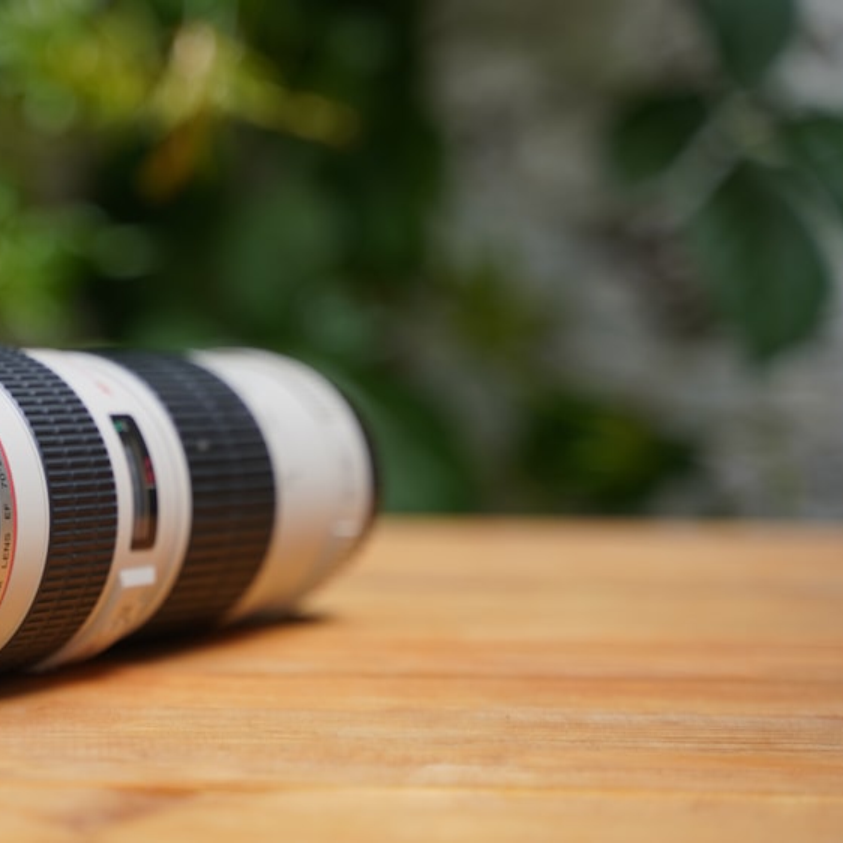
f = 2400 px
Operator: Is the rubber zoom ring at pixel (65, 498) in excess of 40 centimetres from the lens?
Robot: yep
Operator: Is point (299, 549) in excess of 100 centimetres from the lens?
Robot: nope
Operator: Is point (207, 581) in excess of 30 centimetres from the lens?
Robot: yep
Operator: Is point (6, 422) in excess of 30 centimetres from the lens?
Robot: yep
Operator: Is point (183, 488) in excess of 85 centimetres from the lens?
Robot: nope
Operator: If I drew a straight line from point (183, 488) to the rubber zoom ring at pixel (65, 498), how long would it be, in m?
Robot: around 0.057 metres
